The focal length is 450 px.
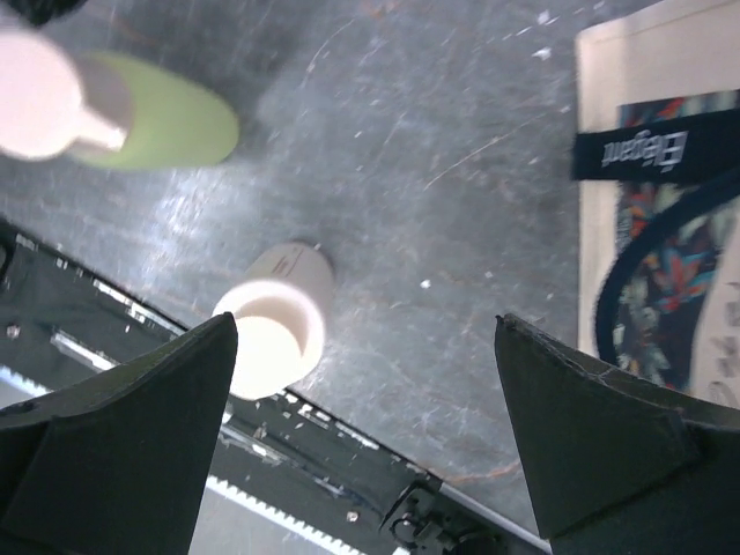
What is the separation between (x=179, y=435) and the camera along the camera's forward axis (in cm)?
10.7

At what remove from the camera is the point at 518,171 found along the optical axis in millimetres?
367

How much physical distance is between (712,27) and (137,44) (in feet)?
1.229

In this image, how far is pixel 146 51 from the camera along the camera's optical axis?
0.336 meters

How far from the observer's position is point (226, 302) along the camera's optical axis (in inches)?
10.17

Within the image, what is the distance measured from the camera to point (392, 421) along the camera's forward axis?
42.4 cm

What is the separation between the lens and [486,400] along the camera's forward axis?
421mm

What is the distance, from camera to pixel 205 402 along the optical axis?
0.403 feet

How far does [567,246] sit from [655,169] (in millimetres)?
123

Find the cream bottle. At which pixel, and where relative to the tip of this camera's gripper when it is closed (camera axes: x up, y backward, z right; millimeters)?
(278,323), offset (-6, -85, -46)

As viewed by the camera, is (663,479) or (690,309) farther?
(690,309)

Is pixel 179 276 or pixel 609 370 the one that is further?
pixel 179 276

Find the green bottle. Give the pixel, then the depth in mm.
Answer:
(162, 120), 234 mm

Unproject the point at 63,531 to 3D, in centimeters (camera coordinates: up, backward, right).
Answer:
(-4.0, -7.0, -4.8)

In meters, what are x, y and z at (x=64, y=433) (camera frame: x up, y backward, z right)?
(-0.023, -0.067, -0.046)

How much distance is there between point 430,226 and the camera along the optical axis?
1.236ft

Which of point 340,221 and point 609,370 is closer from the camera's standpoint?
point 609,370

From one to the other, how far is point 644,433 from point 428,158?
318mm
